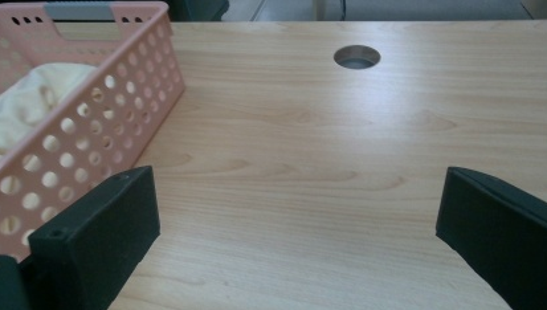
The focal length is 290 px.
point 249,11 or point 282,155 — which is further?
point 249,11

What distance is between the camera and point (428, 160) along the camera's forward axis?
0.216 metres

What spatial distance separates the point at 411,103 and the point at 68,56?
36.0 centimetres

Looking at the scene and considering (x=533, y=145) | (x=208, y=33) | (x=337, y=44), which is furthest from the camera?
(x=208, y=33)

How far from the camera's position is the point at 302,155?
232mm

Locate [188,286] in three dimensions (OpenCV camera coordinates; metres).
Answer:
(-0.051, 0.080, 0.173)

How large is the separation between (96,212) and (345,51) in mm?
327

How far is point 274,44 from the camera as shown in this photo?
351mm

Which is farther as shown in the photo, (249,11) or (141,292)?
(249,11)

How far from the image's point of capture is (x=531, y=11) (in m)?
1.590

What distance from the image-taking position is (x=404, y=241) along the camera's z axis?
17.8 centimetres

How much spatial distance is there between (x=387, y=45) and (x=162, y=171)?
27.4 centimetres

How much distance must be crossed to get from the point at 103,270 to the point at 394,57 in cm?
32.5

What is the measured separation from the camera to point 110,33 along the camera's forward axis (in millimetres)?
413

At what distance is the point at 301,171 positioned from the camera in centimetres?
22.1

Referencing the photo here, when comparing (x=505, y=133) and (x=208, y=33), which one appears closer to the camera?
(x=505, y=133)

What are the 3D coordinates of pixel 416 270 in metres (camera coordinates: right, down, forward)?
(0.083, 0.067, 0.166)

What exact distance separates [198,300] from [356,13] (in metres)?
1.993

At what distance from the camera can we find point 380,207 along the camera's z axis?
195mm

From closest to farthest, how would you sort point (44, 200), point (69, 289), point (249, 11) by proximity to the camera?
point (69, 289) < point (44, 200) < point (249, 11)

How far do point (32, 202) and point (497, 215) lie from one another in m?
0.212

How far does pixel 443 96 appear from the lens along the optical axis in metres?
0.261

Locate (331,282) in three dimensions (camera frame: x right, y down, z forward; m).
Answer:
(0.034, 0.074, 0.167)
